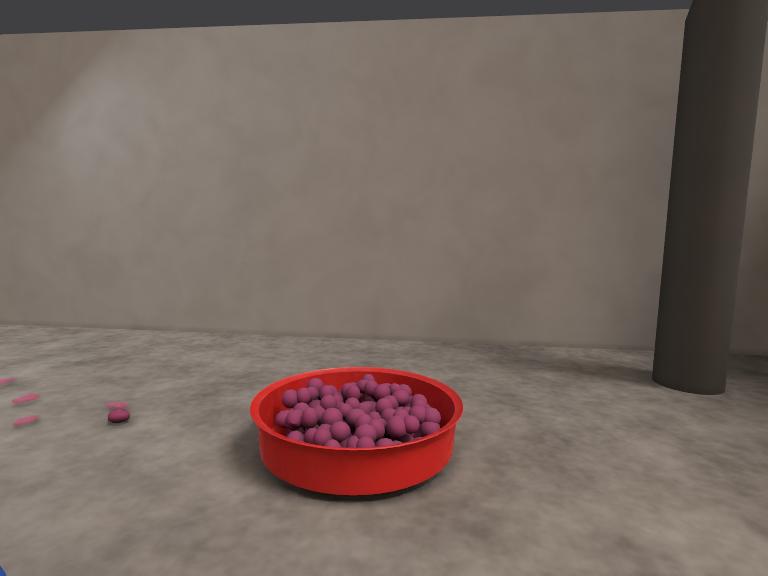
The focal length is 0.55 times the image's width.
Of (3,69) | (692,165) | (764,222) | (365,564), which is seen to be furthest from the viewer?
(3,69)

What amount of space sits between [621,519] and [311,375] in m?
1.17

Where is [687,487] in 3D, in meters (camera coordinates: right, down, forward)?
(0.940, 0.618, 1.337)

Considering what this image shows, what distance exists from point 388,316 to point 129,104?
245.4 centimetres

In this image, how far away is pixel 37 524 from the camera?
1.12 meters

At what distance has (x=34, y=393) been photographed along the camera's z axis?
202.3 cm

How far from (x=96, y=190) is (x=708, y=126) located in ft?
12.82

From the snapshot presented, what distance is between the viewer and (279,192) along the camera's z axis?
10.245 ft

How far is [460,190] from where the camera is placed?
298.5 cm

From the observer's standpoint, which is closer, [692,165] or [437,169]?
[692,165]

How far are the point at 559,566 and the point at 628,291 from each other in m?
2.39

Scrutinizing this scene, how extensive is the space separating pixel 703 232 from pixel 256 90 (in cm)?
286.0

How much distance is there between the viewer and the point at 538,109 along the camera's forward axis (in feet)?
9.41

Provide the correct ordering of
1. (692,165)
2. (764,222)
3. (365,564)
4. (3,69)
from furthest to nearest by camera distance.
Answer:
(3,69)
(764,222)
(692,165)
(365,564)

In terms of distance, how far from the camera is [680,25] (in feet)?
8.93

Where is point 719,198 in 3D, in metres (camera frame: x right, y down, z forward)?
(1.580, -0.422, 2.033)

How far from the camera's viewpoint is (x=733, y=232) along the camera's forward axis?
2.05m

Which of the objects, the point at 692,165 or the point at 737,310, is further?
the point at 737,310

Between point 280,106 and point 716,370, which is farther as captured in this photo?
point 280,106

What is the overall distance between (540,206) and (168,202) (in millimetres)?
2691

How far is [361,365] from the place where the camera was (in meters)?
2.54

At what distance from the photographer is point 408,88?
115.84 inches

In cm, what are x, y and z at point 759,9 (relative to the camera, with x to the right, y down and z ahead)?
(168.0, -124.6, 193.0)
